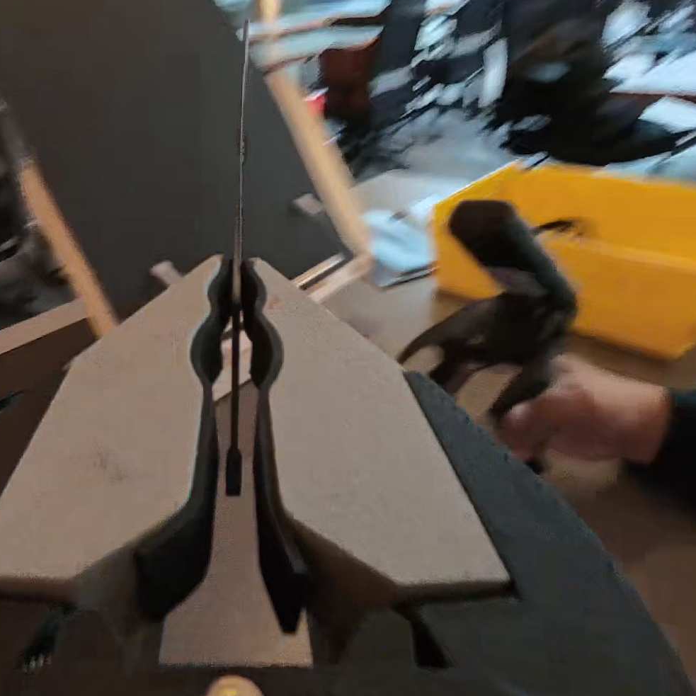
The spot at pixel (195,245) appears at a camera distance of 0.48 meters.
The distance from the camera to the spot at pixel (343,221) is 0.63 meters.
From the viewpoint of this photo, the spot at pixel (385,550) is 0.07 meters away.
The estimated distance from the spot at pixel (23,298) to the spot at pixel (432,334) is 2.25 meters.
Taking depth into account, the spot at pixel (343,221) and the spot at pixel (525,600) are 0.58 meters apart.
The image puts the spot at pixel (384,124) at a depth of 3.07 meters.
